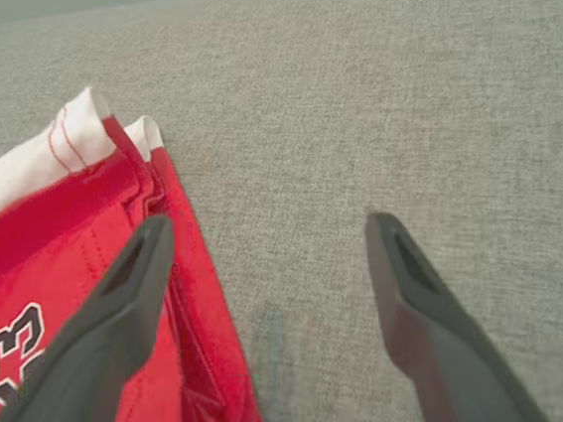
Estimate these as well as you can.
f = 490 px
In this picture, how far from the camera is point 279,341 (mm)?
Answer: It's roughly 138 mm from the lens.
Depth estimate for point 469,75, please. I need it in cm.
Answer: 16.5 cm, roughly.
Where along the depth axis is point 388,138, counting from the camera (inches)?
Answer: The depth is 6.3 in.
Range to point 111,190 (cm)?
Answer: Around 16.0 cm.
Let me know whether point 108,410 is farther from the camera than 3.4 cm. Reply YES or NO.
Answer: YES
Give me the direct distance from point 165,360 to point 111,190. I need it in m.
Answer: Roughly 0.064 m.
